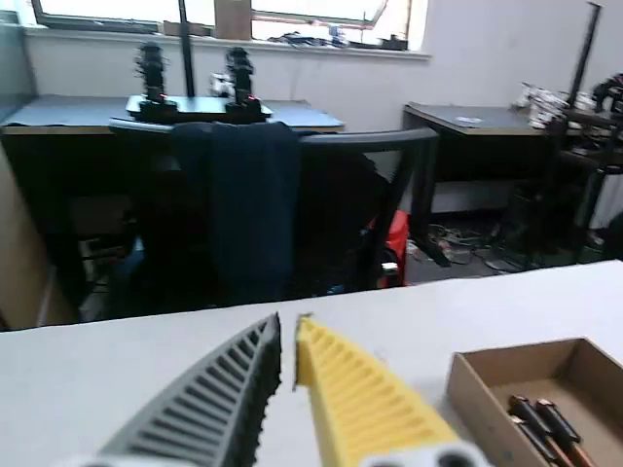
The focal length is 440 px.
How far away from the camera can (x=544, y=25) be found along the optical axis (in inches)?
86.14

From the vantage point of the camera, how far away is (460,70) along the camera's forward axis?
7.242 feet

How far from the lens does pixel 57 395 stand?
393 millimetres

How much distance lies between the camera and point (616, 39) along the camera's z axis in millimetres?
2188

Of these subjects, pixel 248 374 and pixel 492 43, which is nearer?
pixel 248 374

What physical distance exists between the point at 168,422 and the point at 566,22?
2.718 meters

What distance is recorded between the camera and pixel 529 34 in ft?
7.197

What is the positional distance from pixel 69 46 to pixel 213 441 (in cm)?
200.0

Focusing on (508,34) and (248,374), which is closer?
(248,374)

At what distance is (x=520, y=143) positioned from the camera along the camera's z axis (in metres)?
2.280

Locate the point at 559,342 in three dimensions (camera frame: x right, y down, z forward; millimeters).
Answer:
(241, 104, 432)

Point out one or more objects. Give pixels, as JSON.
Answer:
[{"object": "black chair", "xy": [370, 195]}, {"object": "jacket", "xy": [243, 204]}, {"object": "window", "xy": [311, 11]}]

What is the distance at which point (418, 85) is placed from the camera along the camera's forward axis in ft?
7.199

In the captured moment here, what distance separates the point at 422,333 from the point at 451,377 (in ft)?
0.248

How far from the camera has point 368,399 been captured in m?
0.092

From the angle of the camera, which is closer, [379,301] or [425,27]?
[379,301]

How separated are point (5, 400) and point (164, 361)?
0.137 metres

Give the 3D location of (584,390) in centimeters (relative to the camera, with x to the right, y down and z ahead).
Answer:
(27.4, 15.5, 44.3)
